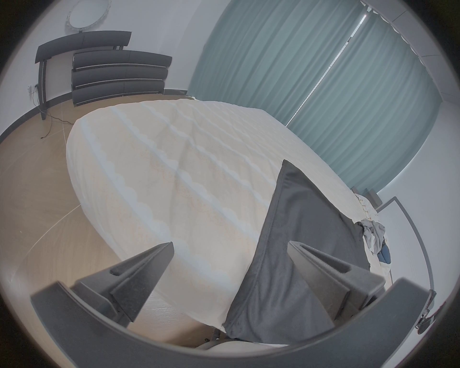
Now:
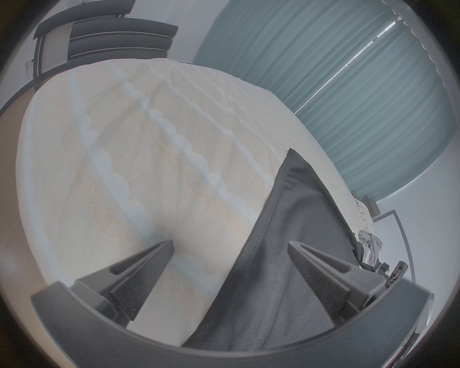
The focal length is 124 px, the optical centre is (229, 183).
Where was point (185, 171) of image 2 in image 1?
[227, 182]
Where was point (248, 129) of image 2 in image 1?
[253, 152]
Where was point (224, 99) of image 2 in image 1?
[232, 131]
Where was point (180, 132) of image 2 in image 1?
[217, 160]
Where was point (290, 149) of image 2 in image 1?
[284, 160]
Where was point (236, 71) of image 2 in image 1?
[229, 93]
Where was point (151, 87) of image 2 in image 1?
[187, 129]
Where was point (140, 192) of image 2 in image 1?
[210, 193]
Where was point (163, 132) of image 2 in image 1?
[209, 161]
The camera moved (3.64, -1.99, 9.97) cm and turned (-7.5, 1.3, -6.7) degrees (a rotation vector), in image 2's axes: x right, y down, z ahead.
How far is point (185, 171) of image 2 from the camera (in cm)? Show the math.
Match in image 1: (227, 182)
Lens distortion: small
Corrected for the turn = (227, 182) rotated by (7.5, -1.3, 6.7) degrees = (225, 165)
Shift in x = 225 − 185 = 40 px
Pixels from centre = 225 − 229 = -4 px
Depth = (focal length × move right − pixels from centre × move ahead) / shift = (124 × 3.64 − (-4) × 9.97) / 40 = (451.36 − (-39.88)) / 40 = 491.24 / 40 = 12.3 cm
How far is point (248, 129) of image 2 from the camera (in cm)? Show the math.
Match in image 1: (253, 152)
Lens distortion: small
Corrected for the turn = (253, 152) rotated by (7.5, -1.3, 6.7) degrees = (256, 137)
Shift in x = 256 − 248 = 8 px, too small to triangulate
Depth ≈ 22.6 cm
